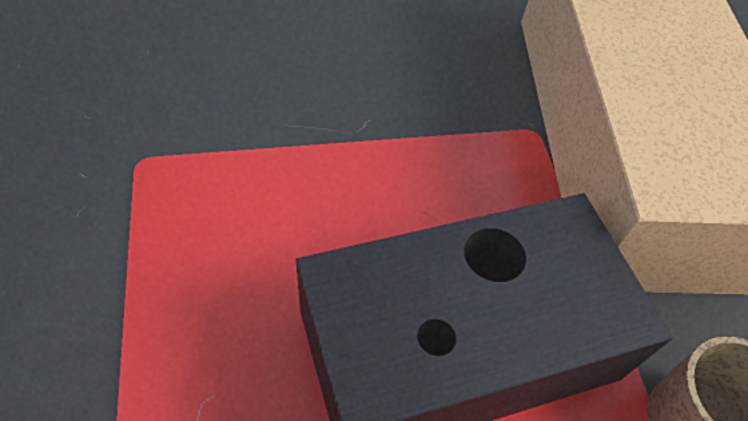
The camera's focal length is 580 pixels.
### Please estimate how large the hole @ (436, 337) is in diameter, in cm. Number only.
1.5

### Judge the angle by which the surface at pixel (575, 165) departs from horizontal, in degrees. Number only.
90

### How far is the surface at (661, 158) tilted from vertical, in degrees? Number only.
90

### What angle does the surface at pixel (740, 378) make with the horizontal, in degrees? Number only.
85

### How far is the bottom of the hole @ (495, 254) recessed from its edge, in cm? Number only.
2.9

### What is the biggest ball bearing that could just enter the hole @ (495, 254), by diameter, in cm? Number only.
2.6

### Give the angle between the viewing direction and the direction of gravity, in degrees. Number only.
36

